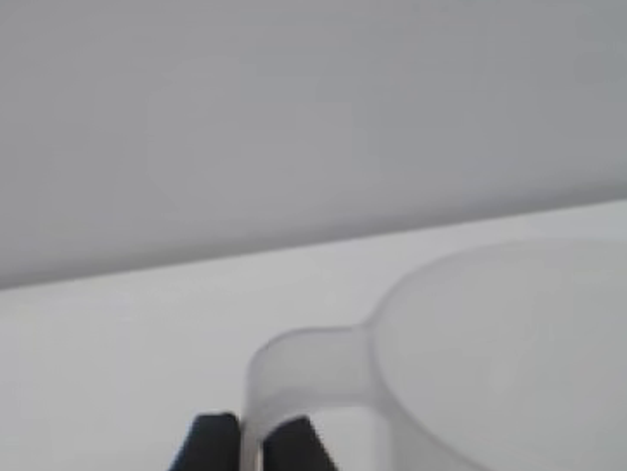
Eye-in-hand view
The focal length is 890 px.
estimated depth of pixel (142, 454): 27.5 centimetres
camera-to-pixel (115, 47) distance: 31.7 centimetres
true distance pixel (115, 47) to pixel (243, 286): 10.4 centimetres
